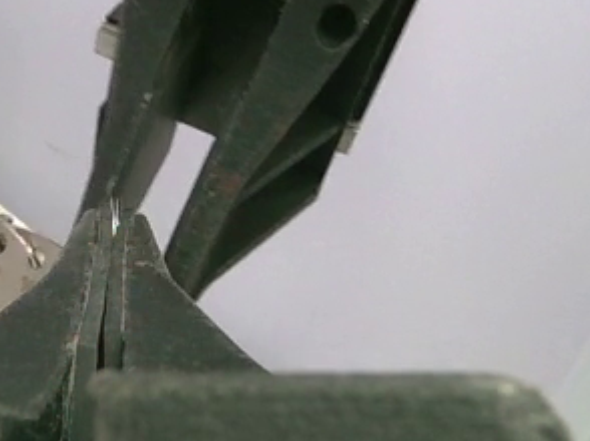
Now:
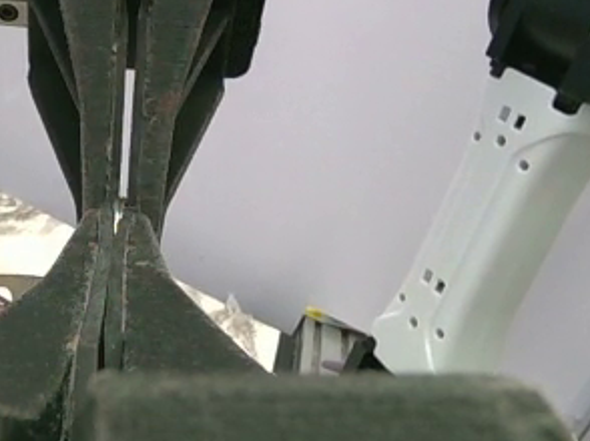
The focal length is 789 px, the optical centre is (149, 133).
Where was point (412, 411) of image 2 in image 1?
on the gripper
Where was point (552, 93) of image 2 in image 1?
out of view
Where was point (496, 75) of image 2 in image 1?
out of view
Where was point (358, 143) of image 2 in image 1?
[474, 305]
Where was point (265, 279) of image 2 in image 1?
hidden
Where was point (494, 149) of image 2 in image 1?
out of view
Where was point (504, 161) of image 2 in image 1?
out of view
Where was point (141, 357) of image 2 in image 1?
on the gripper
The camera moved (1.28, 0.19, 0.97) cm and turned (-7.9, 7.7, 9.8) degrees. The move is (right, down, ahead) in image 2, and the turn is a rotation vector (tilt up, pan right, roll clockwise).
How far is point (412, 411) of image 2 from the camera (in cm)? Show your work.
In image 1: it moves with the camera, so can't triangulate
Depth by eye ≈ 3.3 cm
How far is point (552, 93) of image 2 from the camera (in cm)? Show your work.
In image 1: out of view, so can't triangulate
Depth by eye ≈ 40.5 cm
